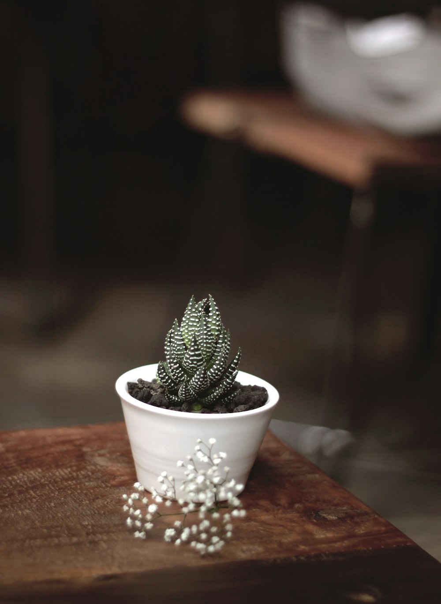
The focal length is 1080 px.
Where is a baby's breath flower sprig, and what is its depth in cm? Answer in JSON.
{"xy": [195, 501], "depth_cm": 60.9}
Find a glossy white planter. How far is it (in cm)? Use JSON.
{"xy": [186, 429], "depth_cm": 60.6}
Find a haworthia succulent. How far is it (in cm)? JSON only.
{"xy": [199, 358], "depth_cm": 62.1}
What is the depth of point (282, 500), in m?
0.630
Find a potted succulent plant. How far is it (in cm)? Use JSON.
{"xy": [194, 400], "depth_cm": 63.3}
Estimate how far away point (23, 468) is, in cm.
65.2
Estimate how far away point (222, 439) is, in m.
0.612
